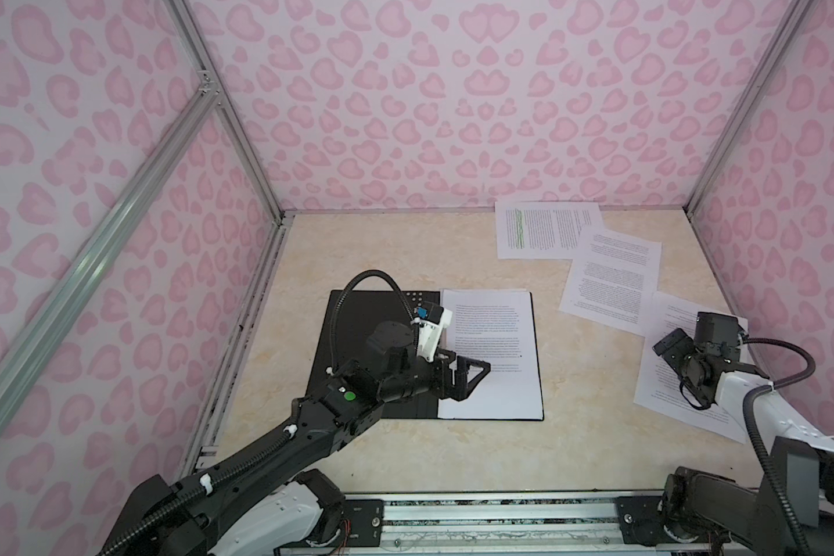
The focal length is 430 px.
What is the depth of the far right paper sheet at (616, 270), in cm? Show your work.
Physical span ≈ 22.1 cm
Edges: (571, 266), (660, 274)
Span in pixels = √((660 - 571)² + (274 - 266)²) = 89 px
Depth = focal length · physical span / span in pixels = 430 · 22.1 / 89 = 106.8 cm
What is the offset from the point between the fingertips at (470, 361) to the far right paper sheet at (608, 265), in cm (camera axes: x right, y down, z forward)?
36.0, -15.8, 33.2
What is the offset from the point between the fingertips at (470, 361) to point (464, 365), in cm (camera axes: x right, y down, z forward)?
-1.2, -1.9, -9.9
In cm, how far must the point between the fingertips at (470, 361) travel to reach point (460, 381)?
10.5
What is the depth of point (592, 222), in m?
1.209
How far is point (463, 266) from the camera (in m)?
1.111
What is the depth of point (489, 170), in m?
1.170
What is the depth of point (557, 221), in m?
1.209
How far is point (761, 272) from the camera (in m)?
1.006
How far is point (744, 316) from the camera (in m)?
1.064
